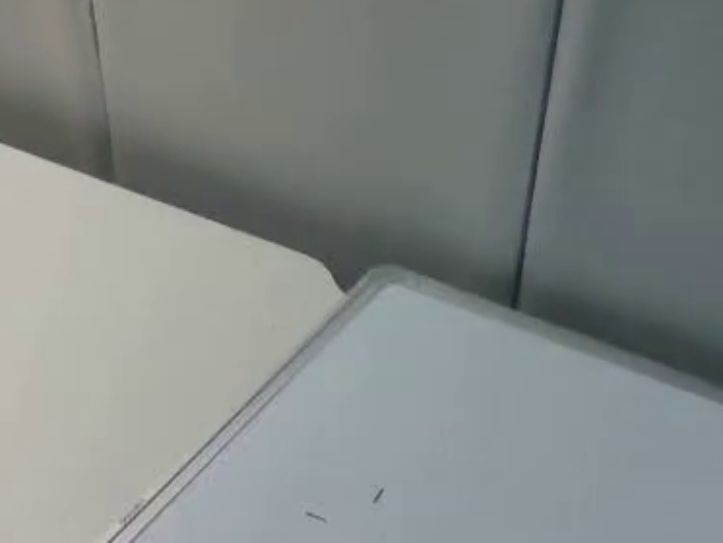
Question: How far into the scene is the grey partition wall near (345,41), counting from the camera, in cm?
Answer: 84.2 centimeters.

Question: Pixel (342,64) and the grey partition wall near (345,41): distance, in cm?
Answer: 1.9 centimeters.

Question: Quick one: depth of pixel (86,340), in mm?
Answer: 830 millimeters.

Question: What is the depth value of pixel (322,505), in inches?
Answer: 27.5 inches.

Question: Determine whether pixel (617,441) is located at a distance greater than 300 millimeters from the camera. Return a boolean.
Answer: True

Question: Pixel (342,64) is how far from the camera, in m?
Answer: 0.855 meters.

